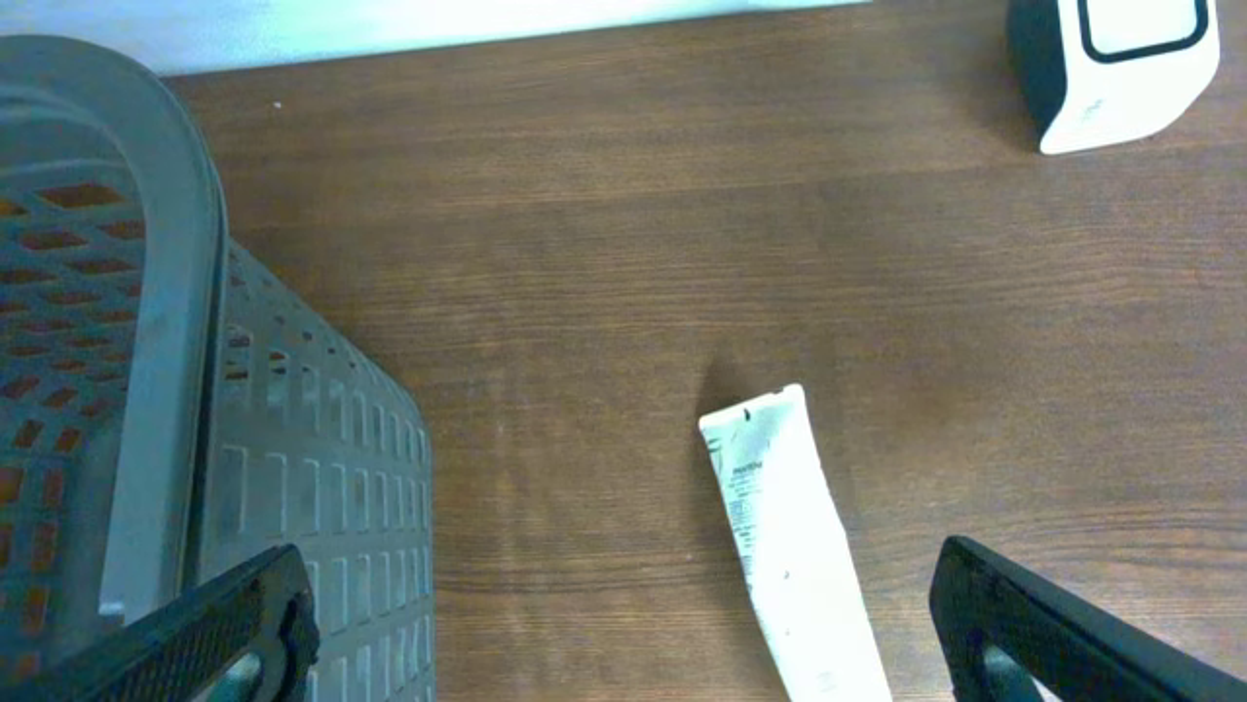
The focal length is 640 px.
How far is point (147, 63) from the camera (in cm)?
53.9
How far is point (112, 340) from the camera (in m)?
0.338
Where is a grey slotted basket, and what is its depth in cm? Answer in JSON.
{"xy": [178, 392], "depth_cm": 14.3}
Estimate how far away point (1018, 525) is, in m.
0.379
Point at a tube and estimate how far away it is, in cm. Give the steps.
Pixel: (790, 556)
Edge pixels: (743, 571), (848, 540)
Span in pixels = √((848 − 743)² + (571 − 540)²) = 109 px
Actual span ≈ 6.3 cm
Depth = focal length × actual span / span in pixels = 640 × 6.3 / 109 = 37.0 cm
